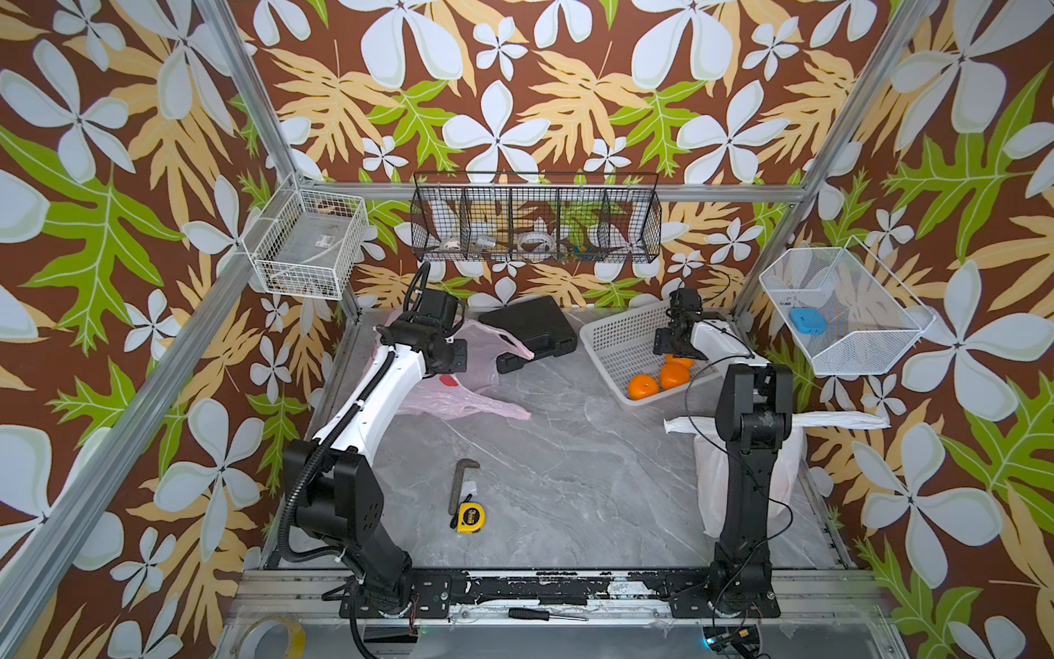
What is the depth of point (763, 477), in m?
0.639
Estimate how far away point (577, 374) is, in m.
1.085
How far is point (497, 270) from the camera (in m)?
1.161
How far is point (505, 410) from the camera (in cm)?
86.8
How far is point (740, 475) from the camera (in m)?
0.641
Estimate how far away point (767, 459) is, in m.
0.633
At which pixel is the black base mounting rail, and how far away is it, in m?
(688, 592), 0.747 m
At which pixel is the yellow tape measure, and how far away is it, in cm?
(471, 519), 82.3 cm
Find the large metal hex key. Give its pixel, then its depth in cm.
(461, 464), 91.5 cm
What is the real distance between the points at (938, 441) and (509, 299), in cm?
98.2
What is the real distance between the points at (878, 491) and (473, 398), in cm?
80.1
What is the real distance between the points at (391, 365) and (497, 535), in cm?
47.5
